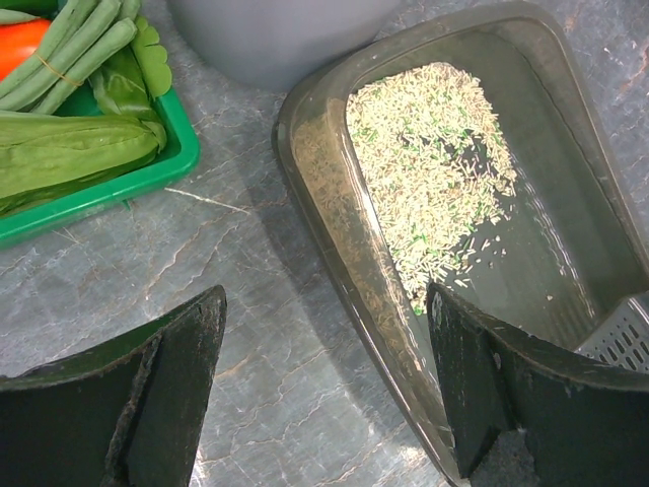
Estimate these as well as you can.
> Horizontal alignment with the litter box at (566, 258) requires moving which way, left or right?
Right
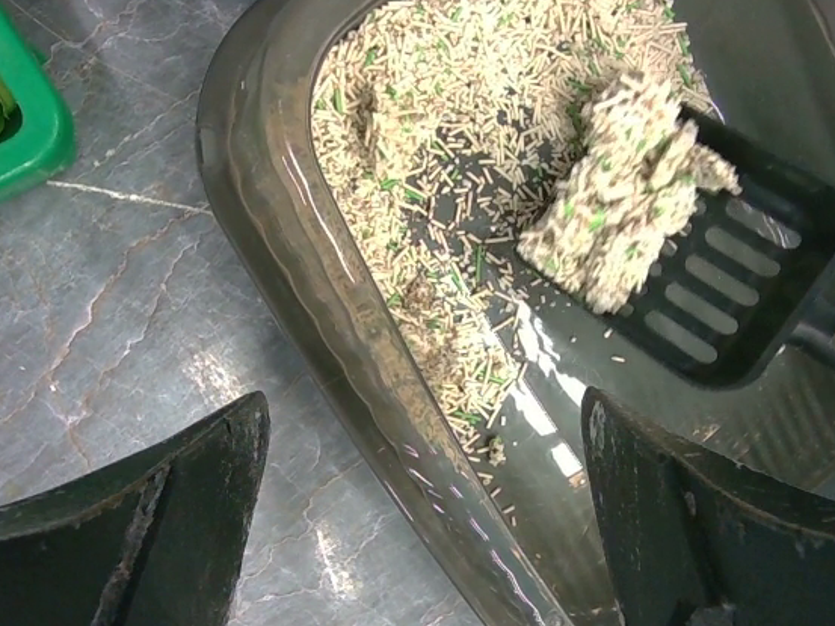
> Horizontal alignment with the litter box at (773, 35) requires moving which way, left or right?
Right
